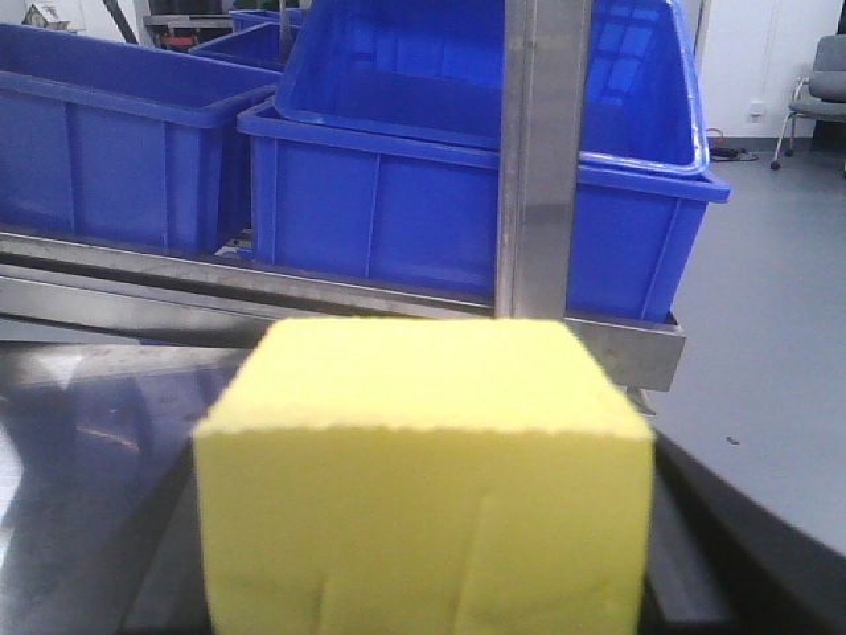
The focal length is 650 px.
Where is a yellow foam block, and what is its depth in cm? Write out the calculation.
Position in the image: (410, 476)
Endpoints: (198, 476), (651, 476)
Apparent size = 651 - 198 = 453 px
Real size ≈ 5.1 cm
Distance from the camera = focal length * real size / apparent size = 650 * 5.1 / 453 = 7.3 cm
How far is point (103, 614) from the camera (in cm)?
7.2
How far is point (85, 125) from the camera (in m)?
0.642
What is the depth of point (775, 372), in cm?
209.1
